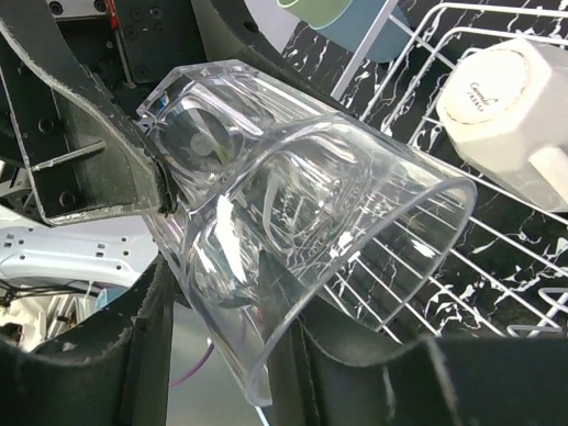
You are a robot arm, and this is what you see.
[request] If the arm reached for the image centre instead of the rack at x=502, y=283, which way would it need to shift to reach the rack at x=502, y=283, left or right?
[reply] Right
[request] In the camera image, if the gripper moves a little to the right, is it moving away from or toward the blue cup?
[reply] Toward
